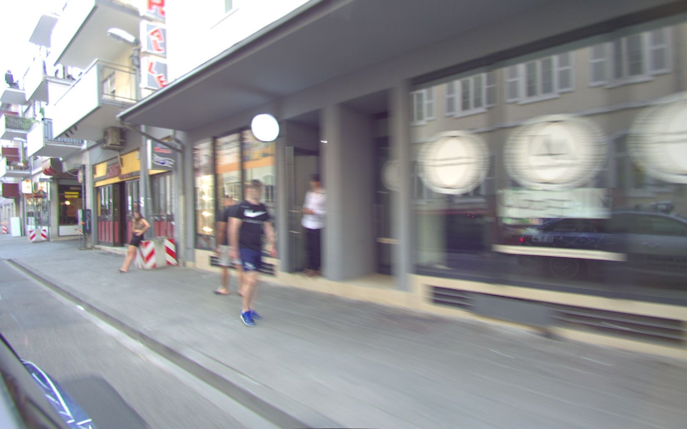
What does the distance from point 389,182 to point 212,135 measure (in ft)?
15.5

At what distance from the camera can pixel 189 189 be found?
9.29 meters

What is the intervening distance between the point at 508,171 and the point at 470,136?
2.07 feet

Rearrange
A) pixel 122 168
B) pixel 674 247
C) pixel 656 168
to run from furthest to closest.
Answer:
pixel 122 168, pixel 674 247, pixel 656 168

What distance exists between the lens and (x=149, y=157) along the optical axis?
11.5 meters

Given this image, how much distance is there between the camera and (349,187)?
5988 millimetres

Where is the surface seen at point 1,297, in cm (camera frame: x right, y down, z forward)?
(-676, 165, 716)

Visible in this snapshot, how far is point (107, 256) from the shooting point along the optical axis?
1279 cm

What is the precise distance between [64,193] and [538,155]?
88.6ft

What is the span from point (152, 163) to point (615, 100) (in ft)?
38.2

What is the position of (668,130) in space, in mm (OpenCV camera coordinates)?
(2978, -728, 3217)

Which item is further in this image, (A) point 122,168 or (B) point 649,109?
(A) point 122,168

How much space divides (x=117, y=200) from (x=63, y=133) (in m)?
2.89

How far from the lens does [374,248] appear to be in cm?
649

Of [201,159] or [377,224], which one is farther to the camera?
[201,159]

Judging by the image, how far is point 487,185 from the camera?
4.27 metres

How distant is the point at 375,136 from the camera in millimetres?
6659

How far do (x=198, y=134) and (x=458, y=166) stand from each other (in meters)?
6.86

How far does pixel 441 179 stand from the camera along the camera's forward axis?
466 centimetres

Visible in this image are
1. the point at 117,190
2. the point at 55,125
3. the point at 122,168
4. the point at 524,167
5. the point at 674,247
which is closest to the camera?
the point at 524,167

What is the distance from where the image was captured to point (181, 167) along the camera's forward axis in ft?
31.1

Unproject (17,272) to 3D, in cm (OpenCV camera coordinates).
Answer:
(-1001, 180, 1113)

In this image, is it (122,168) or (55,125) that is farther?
(55,125)
